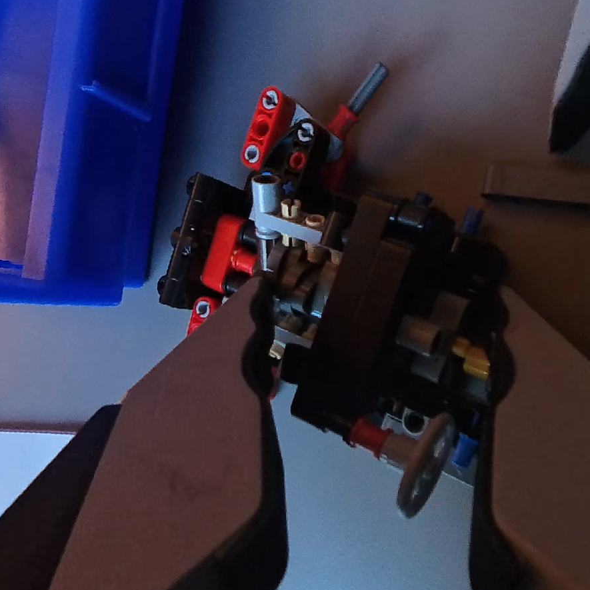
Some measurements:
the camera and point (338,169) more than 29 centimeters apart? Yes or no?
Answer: no
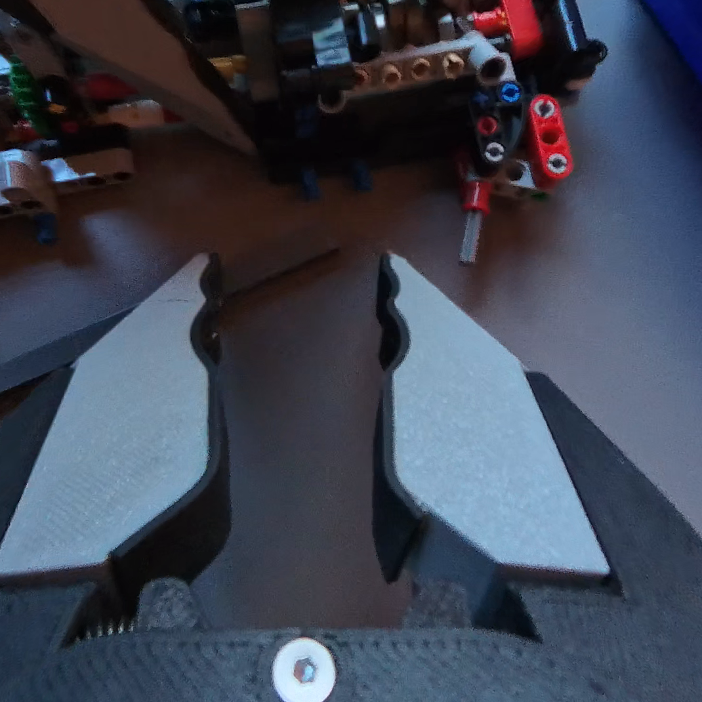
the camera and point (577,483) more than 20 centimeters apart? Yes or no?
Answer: no
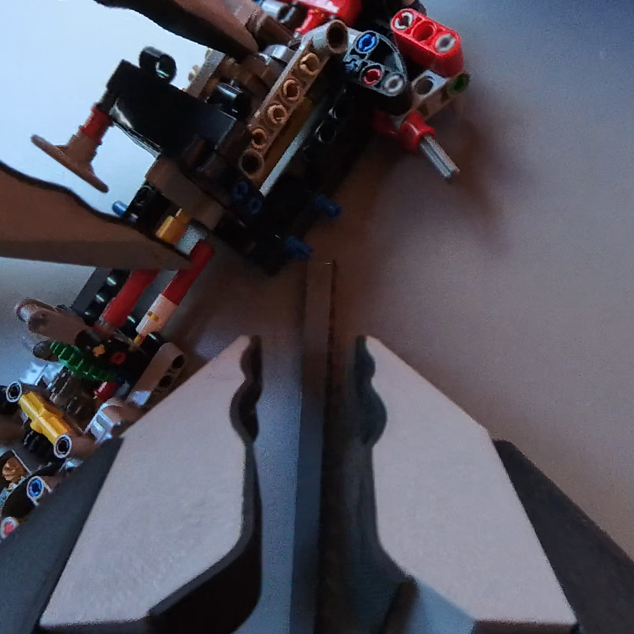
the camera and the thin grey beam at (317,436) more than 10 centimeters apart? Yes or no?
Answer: yes
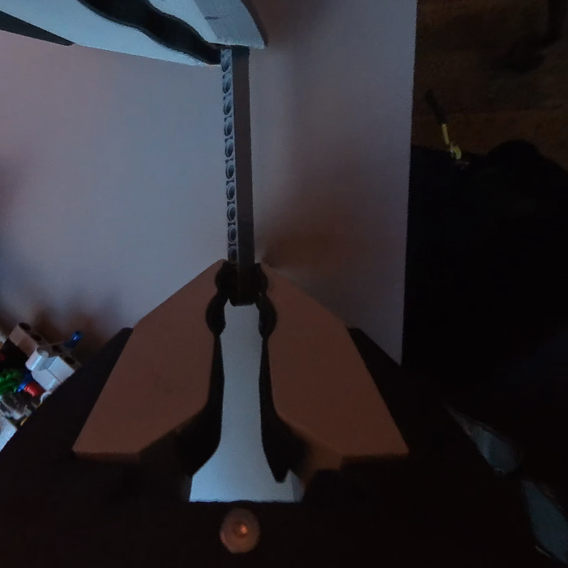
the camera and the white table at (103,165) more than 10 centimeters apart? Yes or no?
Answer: yes
